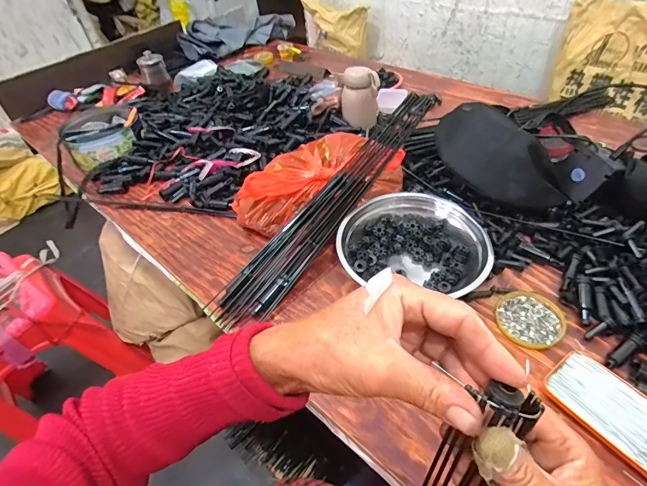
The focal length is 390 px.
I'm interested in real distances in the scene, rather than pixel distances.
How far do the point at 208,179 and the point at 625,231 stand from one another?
0.74 metres

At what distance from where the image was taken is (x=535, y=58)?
1.71m

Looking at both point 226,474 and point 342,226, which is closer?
point 342,226

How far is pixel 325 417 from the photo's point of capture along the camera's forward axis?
19.05 inches

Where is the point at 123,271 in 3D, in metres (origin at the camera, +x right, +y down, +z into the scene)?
(-0.527, 0.075, 1.013)

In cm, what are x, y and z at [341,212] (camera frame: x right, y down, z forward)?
(3.0, -5.2, 64.6)

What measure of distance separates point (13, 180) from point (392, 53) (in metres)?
2.15

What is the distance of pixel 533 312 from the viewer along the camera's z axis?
21.28 inches

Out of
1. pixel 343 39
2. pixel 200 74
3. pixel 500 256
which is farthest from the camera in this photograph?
pixel 343 39

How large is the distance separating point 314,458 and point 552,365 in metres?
0.82

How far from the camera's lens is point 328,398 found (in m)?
0.49

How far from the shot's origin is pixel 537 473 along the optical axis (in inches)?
8.43

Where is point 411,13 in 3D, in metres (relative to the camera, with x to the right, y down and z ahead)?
(0.447, -1.159, 1.934)

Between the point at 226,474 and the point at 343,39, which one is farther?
the point at 343,39

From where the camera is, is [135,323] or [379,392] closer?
[379,392]

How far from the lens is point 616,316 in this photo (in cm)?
51.3

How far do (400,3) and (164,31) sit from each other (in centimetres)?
120.6

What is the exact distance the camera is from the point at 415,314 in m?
0.23

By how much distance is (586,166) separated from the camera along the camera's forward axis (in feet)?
2.02

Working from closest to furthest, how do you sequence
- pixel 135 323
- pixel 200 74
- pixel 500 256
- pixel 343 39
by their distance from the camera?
pixel 500 256, pixel 135 323, pixel 200 74, pixel 343 39

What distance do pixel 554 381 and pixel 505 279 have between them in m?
0.17

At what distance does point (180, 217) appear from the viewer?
77.6 cm

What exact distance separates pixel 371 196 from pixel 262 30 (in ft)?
3.95
